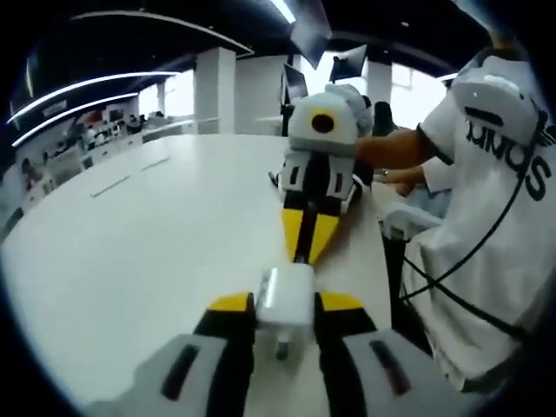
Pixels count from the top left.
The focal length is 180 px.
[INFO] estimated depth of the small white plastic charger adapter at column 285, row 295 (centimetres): 10.0
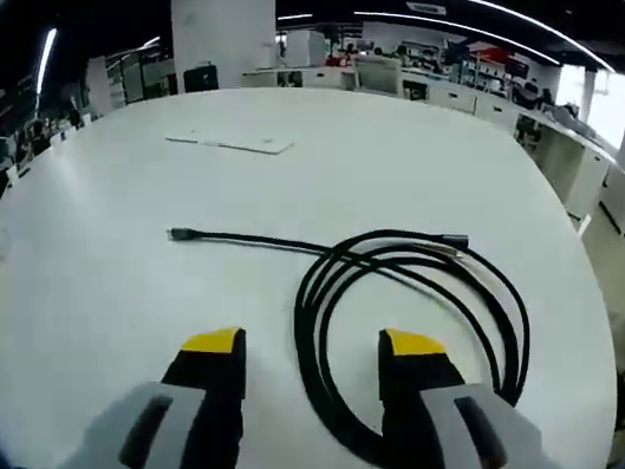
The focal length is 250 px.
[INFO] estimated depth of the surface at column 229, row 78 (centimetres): 253.8
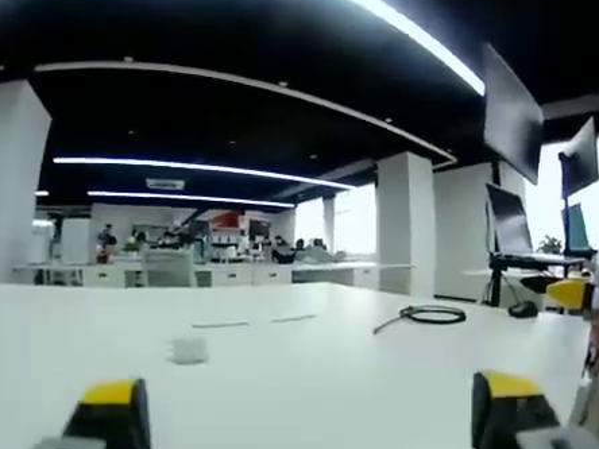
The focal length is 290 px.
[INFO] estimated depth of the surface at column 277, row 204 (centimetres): 664.5
